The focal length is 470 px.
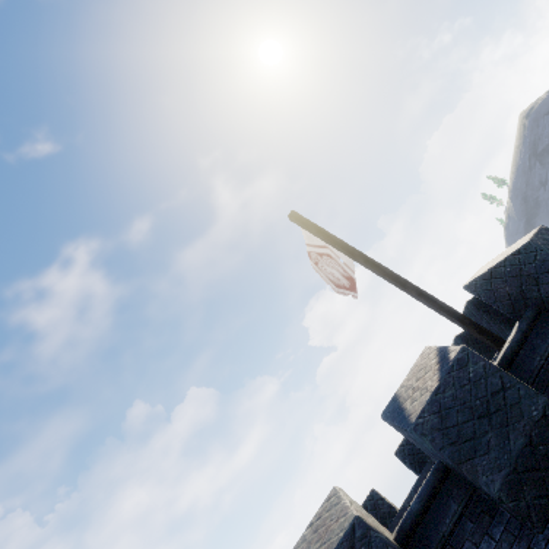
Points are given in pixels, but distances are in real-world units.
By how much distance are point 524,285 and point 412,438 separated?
281 centimetres

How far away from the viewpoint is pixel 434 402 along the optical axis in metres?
6.20

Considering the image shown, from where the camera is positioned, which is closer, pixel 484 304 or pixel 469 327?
pixel 469 327

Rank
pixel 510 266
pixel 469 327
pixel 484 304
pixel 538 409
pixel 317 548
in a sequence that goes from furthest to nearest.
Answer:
pixel 484 304
pixel 469 327
pixel 510 266
pixel 317 548
pixel 538 409

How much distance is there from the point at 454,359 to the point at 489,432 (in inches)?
37.4

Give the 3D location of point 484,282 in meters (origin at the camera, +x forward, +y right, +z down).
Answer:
(7.24, 3.36, 0.12)

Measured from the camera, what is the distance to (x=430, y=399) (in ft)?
20.5

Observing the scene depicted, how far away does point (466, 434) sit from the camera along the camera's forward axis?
19.6ft

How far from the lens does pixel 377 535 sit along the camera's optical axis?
5850 mm

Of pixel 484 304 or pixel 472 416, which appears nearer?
pixel 472 416

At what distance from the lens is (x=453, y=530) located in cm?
610

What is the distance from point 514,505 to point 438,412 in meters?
1.26

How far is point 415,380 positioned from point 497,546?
7.06 feet

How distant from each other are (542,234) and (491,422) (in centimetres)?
316

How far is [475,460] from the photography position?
584cm

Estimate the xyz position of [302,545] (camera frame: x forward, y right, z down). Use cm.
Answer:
(686, 44, 361)

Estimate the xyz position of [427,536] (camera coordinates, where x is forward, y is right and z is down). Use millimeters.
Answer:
(6149, 1938, 3219)

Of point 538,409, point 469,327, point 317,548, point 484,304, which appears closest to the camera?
point 538,409

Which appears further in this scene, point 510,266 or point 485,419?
point 510,266

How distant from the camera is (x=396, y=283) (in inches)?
341

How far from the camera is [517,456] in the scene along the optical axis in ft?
18.9

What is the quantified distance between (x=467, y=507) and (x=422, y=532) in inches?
25.6

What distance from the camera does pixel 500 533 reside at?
19.5ft
